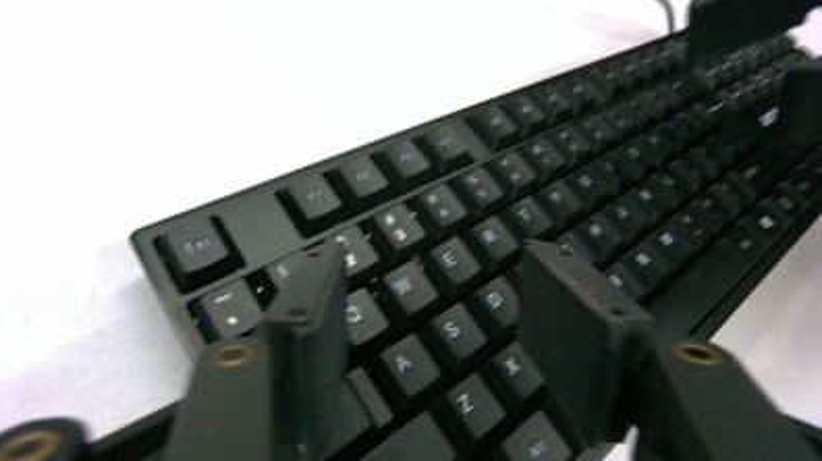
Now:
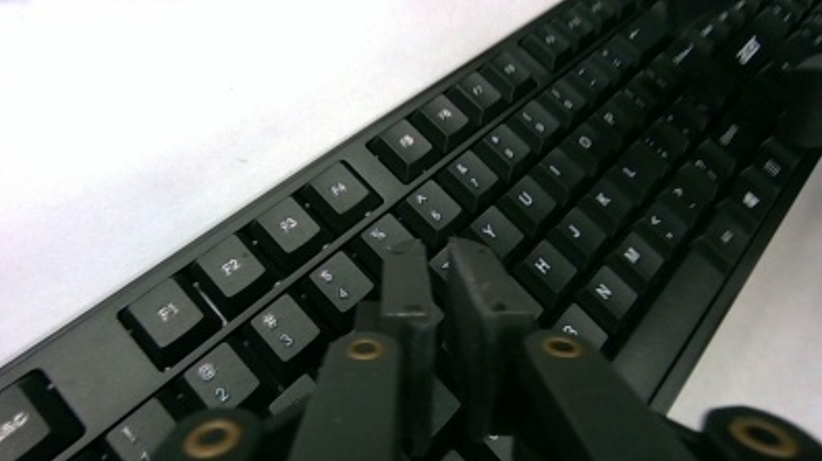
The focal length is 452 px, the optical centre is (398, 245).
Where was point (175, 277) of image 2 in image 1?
[321, 175]
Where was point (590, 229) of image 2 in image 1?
[635, 212]
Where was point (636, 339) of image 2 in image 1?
[667, 299]
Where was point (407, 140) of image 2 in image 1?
[496, 121]
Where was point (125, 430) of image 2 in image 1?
[279, 268]
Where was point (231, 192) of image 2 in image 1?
[349, 140]
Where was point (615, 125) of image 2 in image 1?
[658, 145]
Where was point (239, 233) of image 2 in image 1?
[370, 156]
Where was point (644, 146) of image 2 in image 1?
[681, 165]
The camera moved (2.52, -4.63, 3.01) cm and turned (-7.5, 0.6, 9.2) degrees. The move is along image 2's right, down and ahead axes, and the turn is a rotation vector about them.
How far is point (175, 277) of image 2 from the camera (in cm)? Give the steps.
In image 1: (321, 175)
Lens distortion: small
Without the rotation = (321, 175) rotated by (7.5, -0.6, -9.2) degrees = (299, 127)
Disparity in y = 127 - 277 = -150 px
Pixels from centre = 127 - 245 = -118 px
Depth = (focal length * move down - pixels from centre * move ahead) / disparity = (452 * (-4.63) - (-118) * 3.01) / (-150) = (-2092.76 - (-355.18)) / (-150) = -1737.58 / (-150) = 11.6 cm
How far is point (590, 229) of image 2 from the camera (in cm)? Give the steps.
In image 1: (635, 212)
Lens distortion: small
Without the rotation = (635, 212) rotated by (7.5, -0.6, -9.2) degrees = (621, 114)
Disparity in y = 114 - 229 = -115 px
Pixels from centre = 114 - 245 = -131 px
Depth = (focal length * move down - pixels from centre * move ahead) / disparity = (452 * (-4.63) - (-131) * 3.01) / (-115) = (-2092.76 - (-394.31)) / (-115) = -1698.45 / (-115) = 14.8 cm
